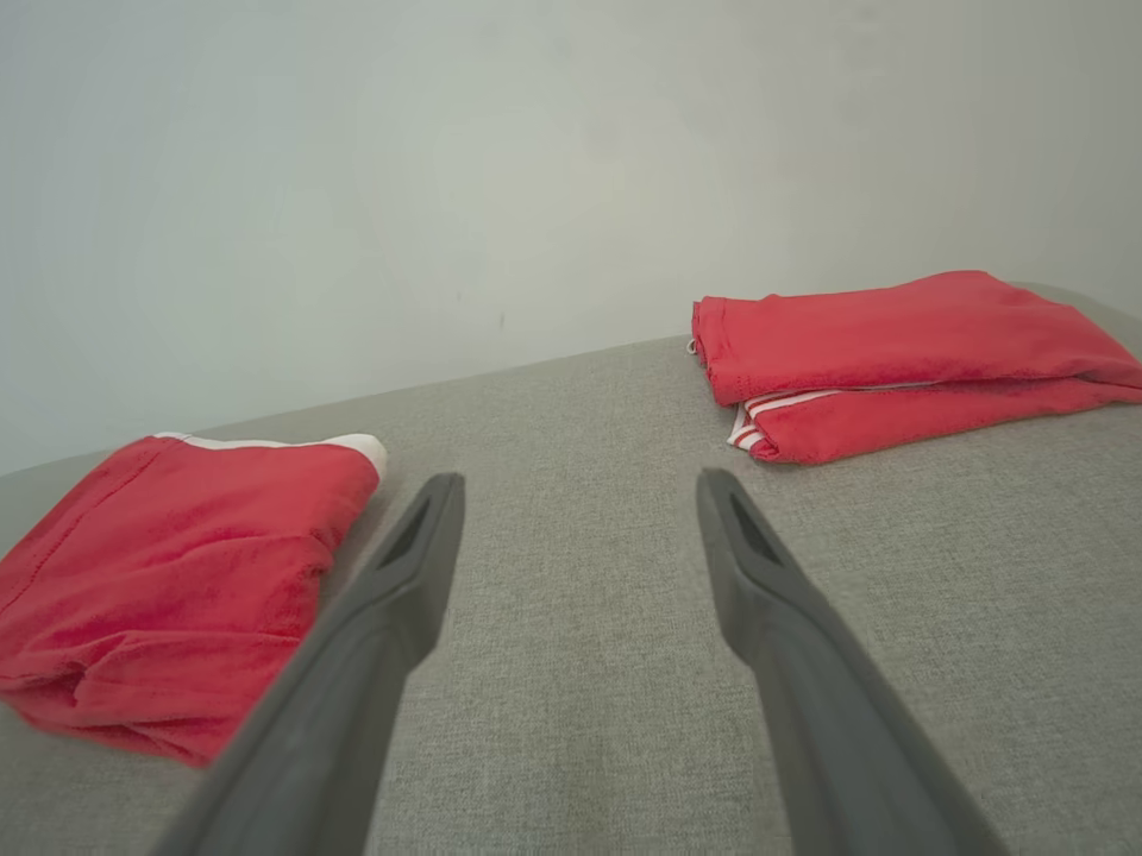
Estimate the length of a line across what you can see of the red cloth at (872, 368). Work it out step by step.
True size ~ 21.4 cm
Edges: (710, 385), (1117, 343)
Apparent size = sqrt((1117 - 710)**2 + (385 - 343)**2) = 409 px
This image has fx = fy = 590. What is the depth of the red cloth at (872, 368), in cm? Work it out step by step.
Depth = focal length * true size / apparent size = 590 * 21.4 / 409 = 30.9 cm
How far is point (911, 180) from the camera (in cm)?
56.6
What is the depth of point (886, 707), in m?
0.065
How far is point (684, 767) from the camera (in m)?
0.178
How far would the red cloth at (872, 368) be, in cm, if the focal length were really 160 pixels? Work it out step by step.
Depth = focal length * true size / apparent size = 160 * 21.4 / 409 = 8.4 cm
